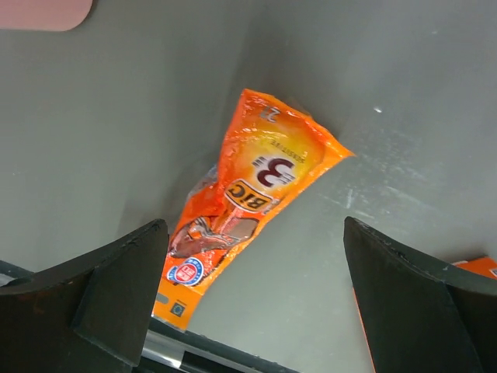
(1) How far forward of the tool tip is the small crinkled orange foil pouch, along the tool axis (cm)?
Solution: 4.4
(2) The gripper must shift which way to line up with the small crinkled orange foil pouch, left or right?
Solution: right
